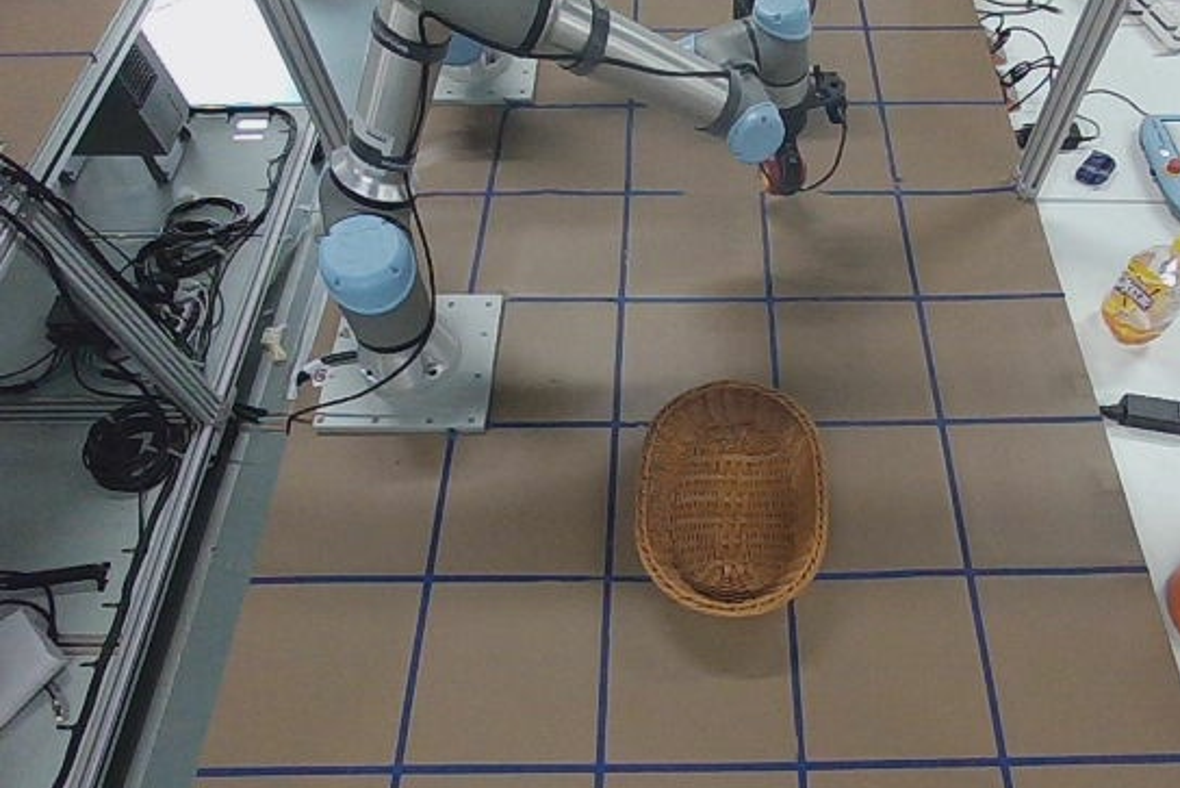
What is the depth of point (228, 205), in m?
2.312
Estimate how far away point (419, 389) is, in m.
1.186
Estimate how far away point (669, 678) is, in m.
0.997
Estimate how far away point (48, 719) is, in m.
1.614
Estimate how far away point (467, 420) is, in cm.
117.9
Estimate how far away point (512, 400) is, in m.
1.205
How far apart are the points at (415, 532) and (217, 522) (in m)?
1.202
